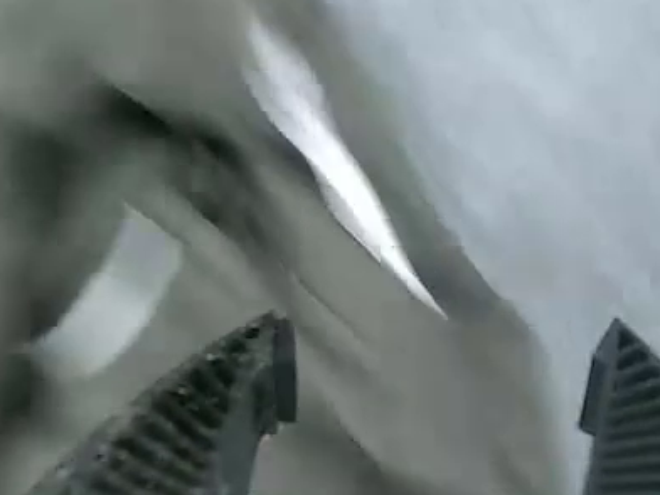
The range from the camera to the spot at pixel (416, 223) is 227 millimeters.
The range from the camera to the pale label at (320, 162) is 222 millimeters.
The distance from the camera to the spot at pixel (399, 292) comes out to 227 millimeters.
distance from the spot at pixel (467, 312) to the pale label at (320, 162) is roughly 63 millimeters
